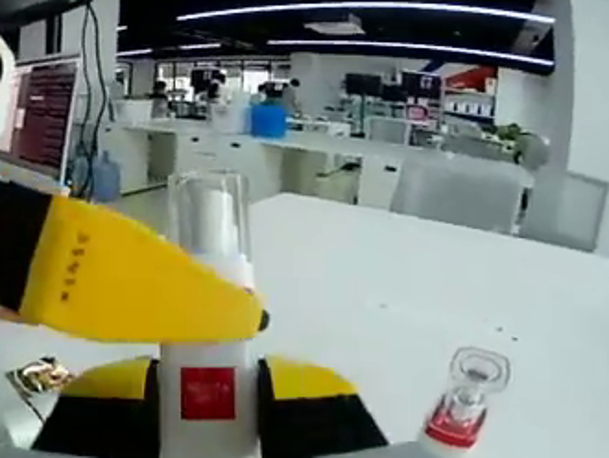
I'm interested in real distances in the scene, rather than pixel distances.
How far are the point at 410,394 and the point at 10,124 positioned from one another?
839mm

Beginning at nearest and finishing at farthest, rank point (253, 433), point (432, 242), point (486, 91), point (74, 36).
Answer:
point (253, 433), point (432, 242), point (74, 36), point (486, 91)

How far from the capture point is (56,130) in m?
0.539

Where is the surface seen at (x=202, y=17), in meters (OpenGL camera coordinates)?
(-1.342, 2.999, -4.774)

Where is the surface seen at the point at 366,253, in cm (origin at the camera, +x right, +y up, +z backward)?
(13.1, -5.3, -81.0)

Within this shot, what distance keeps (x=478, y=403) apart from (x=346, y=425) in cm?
16.5

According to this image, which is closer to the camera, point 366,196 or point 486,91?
point 366,196

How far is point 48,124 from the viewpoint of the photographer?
0.545 m

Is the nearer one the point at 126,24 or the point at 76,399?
the point at 76,399

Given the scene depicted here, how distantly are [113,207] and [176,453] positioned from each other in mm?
3517

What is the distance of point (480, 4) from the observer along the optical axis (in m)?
3.787

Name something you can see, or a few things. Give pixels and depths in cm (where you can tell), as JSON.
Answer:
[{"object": "white table", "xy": [585, 338]}, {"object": "small red-labelled bottle", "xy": [465, 407], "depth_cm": 20.0}]

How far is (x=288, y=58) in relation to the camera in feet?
17.551

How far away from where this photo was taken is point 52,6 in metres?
0.385

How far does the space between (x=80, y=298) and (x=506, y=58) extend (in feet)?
21.287

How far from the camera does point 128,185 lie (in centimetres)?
356.9

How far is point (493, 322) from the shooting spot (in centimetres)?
56.8

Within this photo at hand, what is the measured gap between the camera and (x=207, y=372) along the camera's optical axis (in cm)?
10.0
